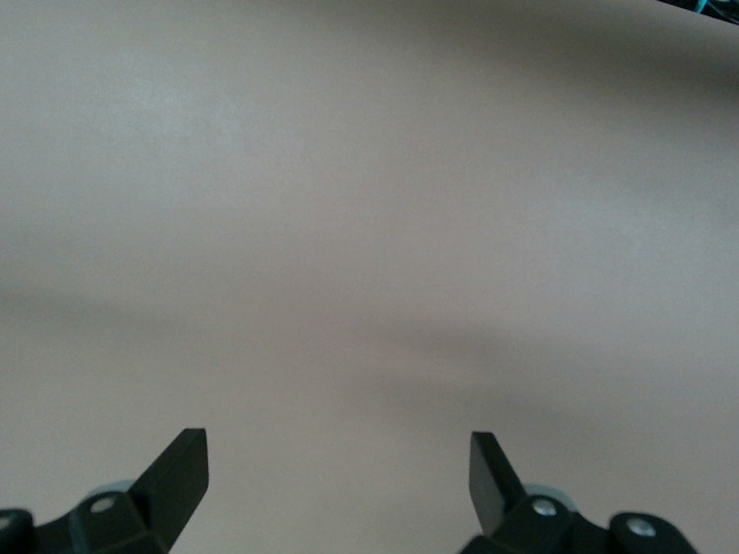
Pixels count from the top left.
- Distance of the point at (168, 439) from the lens?
- roughly 53.3cm
- Compute the depth of the point at (261, 90) in camera coordinates.
- roughly 48.4cm
- please estimate depth for the point at (699, 242)
- roughly 52.3cm
- Along the viewing direction, how far away is the point at (66, 444)?
- roughly 53.0cm
- Depth reading at the point at (204, 164)?
- roughly 49.2cm
